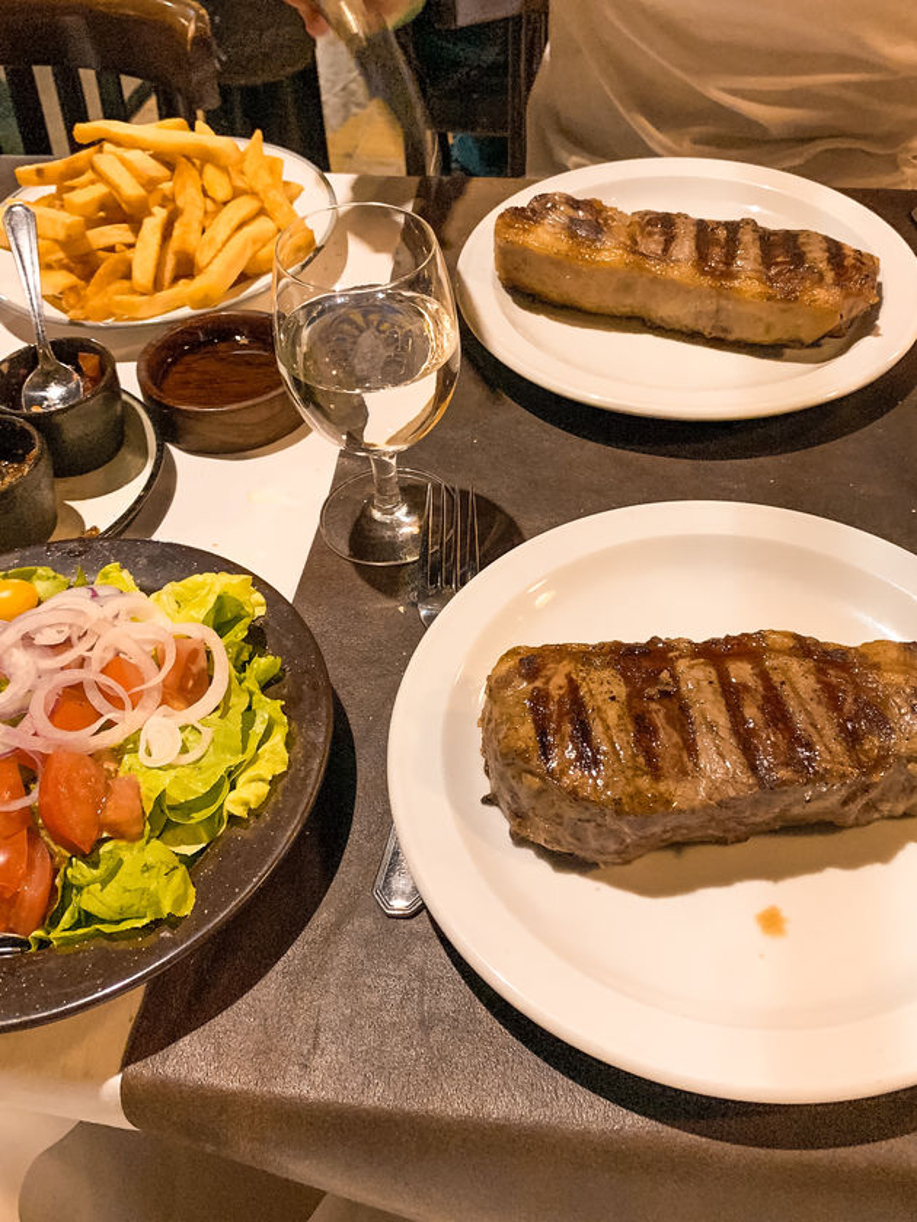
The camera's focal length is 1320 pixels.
how far away is the silver fork from the camera in this shot
A) 54 centimetres
B) 31 centimetres
A)
The wine glass @ column 367, row 361 and the grilled steak @ column 684, row 269: which of them is farther from the lens?
A) the grilled steak
B) the wine glass
A)
What depth would a depth sensor at the camera report for the small bowl of dark sauce @ column 217, row 383?
A) 32 centimetres
B) 113 centimetres
C) 60 centimetres
D) 212 centimetres
C)
